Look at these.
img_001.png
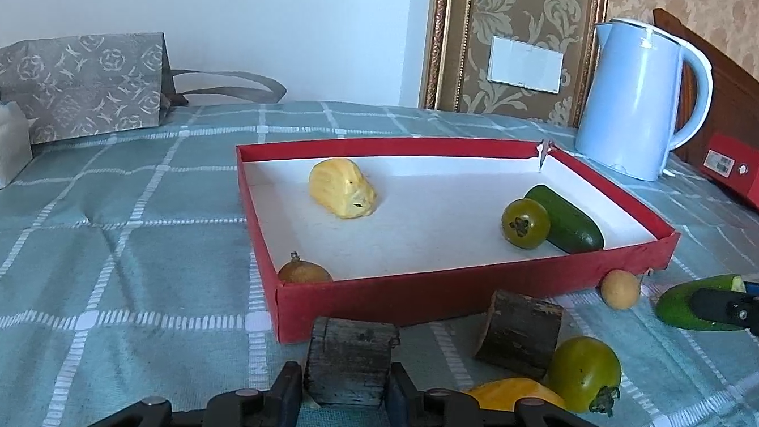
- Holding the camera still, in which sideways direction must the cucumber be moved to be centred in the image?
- Left
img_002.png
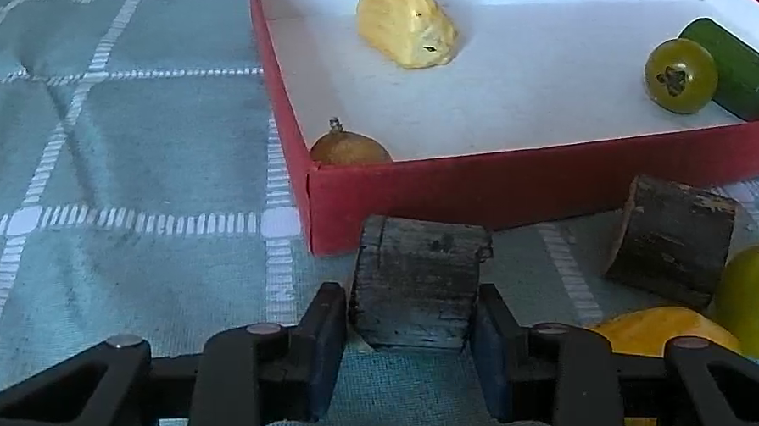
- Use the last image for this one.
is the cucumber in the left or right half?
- Right
